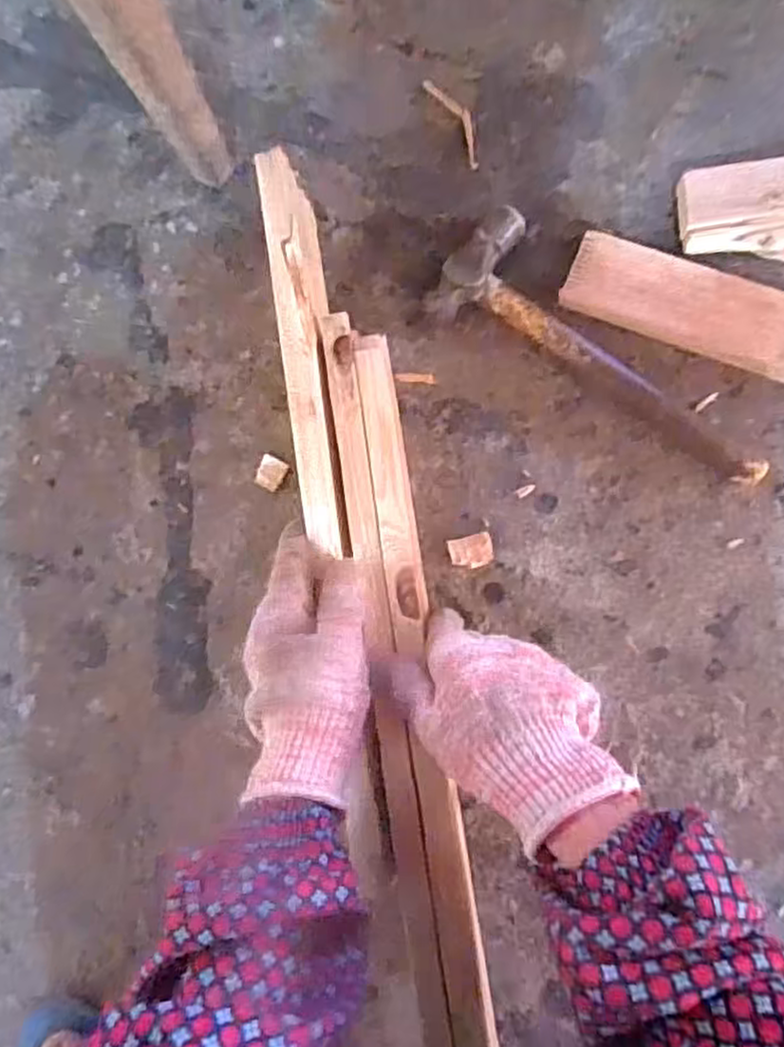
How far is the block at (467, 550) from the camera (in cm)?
46.4
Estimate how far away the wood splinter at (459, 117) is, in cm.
51.5
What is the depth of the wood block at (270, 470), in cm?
50.2
